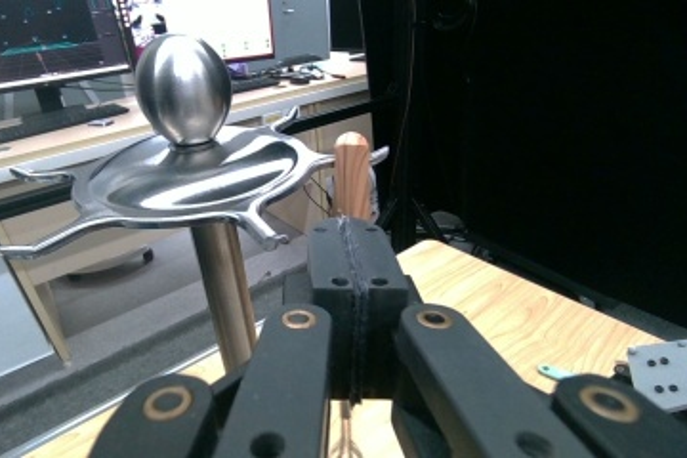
Starting a slow downward pan at the top of the picture, which would a viewer see before the other: the ball knob at pixel [182, 77] or the wooden handle at pixel [352, 149]?

the ball knob

To shift a digital zoom from framing the ball knob at pixel [182, 77] to framing the wooden handle at pixel [352, 149], which horizontal direction must the view pan in the image, right or left?

right

If this photo were flipped vertically, which side of the wooden handle at pixel [352, 149] would the ball knob at pixel [182, 77] appear on, left or right?

left

